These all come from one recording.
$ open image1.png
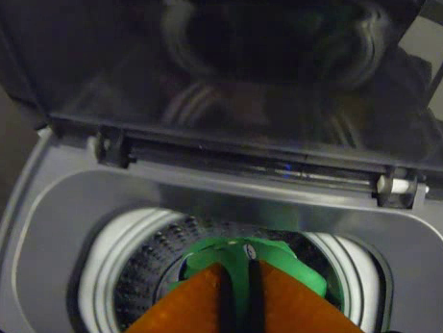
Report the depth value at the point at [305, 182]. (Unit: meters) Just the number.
0.234
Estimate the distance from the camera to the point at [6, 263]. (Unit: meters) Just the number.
0.240
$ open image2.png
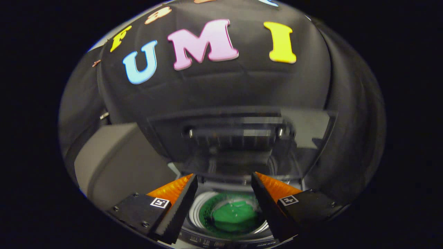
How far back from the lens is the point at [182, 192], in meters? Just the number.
0.087
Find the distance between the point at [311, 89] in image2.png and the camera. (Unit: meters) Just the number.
0.490
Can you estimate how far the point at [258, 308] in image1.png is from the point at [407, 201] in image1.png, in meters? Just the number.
0.167
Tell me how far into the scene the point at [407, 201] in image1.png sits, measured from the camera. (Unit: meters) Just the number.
0.212
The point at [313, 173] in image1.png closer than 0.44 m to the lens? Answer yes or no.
yes
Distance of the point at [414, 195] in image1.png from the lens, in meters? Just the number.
0.211
